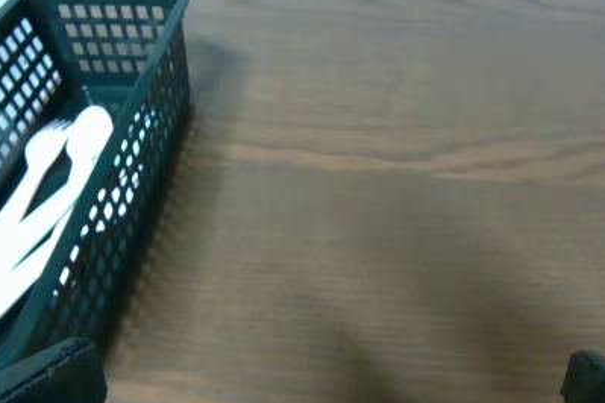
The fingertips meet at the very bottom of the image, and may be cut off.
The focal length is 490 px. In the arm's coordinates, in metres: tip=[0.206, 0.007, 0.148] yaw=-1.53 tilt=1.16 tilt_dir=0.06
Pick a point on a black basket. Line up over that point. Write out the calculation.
Black basket: pixel (79, 47)
Where the gripper would land: below the picture
Error right in the picture ≈ -0.204 m
Error up in the picture ≈ 0.314 m
Picture right, in the arm's axes = (cos(yaw), sin(yaw)) = (cos(-1.53), sin(-1.53)) = (0.041, -0.999)
Picture up, in the arm's axes = (-sin(yaw), cos(yaw)) = (0.999, 0.041)
Move = error right × picture right + error up × picture up = -0.204 × (0.041, -0.999) + 0.314 × (0.999, 0.041) = (0.305, 0.217) m
Goal = tip + move = (0.206, 0.007) + (0.305, 0.217) = (0.511, 0.224) m
Distance to move = √(0.305² + 0.217²) = 0.374 m
Already lined up (within 0.02 m)? 0.374 ≥ 0.02, so no
